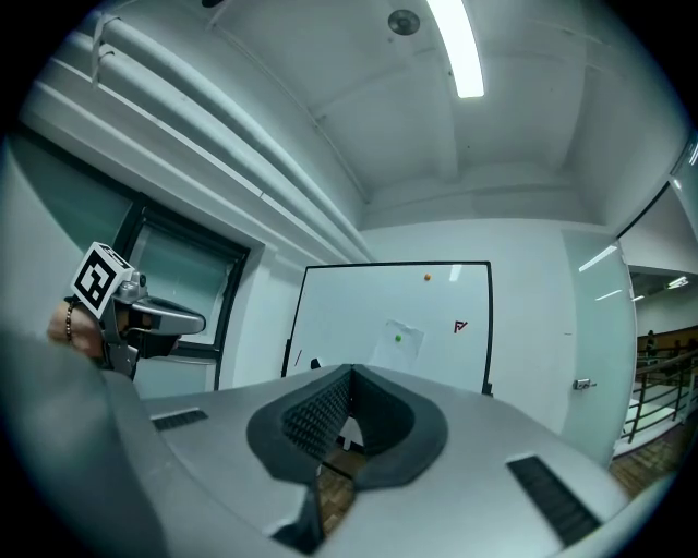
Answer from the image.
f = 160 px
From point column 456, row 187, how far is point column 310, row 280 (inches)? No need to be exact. Measured point to point, point column 456, row 187 and point column 310, row 280 are 81 inches apart.
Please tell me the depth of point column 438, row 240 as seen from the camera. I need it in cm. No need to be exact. Point column 438, row 240 has a depth from the camera of 155 centimeters.
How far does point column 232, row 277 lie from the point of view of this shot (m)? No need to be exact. Seen from the camera, point column 232, row 277 lies at a depth of 1.15 meters.
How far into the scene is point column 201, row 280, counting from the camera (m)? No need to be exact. The depth of point column 201, row 280 is 0.97 meters.
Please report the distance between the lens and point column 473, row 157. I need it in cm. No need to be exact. From the viewpoint of this photo, point column 473, row 157 is 150 centimeters away.
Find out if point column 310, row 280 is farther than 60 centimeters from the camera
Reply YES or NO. YES
